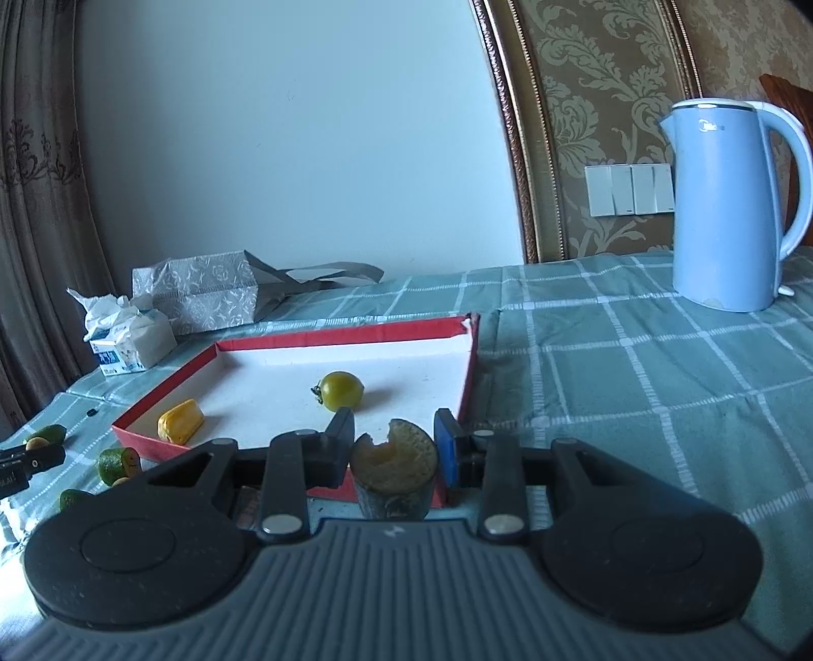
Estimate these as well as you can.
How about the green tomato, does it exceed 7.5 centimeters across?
No.
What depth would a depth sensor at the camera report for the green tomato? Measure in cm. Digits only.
29.2
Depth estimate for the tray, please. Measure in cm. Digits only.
38.8
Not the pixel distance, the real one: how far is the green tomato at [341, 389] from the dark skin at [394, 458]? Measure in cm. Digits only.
17.6
